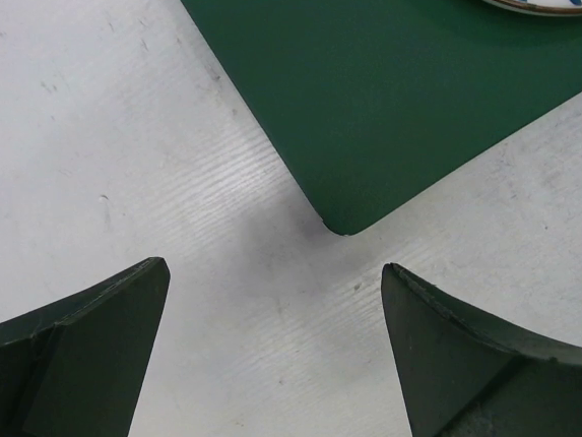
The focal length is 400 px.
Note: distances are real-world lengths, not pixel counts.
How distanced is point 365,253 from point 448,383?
14.7 cm

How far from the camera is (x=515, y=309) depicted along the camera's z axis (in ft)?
0.766

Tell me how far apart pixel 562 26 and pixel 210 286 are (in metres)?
0.242

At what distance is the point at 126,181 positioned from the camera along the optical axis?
0.233 metres

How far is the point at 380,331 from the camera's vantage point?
23.8 centimetres

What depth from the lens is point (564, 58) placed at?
21.7cm

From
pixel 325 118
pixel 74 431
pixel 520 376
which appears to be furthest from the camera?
pixel 325 118

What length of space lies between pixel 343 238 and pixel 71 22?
0.198m

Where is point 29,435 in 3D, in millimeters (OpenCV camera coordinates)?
(-48, 40, 72)

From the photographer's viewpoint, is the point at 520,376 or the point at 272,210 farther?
the point at 272,210

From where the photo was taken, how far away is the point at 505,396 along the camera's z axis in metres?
0.065

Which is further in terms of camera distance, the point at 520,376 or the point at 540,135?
the point at 540,135

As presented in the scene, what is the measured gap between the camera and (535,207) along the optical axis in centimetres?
22.8

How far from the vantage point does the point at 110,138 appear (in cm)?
23.1

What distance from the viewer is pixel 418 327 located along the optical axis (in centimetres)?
10.7

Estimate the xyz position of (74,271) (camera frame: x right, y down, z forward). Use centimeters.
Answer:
(-13.1, 3.2, 23.9)

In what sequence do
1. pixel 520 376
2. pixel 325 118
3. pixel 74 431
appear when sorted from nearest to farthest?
pixel 520 376 → pixel 74 431 → pixel 325 118

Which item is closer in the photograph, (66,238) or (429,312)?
(429,312)

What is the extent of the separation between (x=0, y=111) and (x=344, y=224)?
212 mm

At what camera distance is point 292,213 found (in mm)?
232

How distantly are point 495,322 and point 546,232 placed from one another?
174mm

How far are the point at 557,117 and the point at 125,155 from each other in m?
0.246

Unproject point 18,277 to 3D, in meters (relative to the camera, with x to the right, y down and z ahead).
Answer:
(-0.167, 0.037, 0.241)
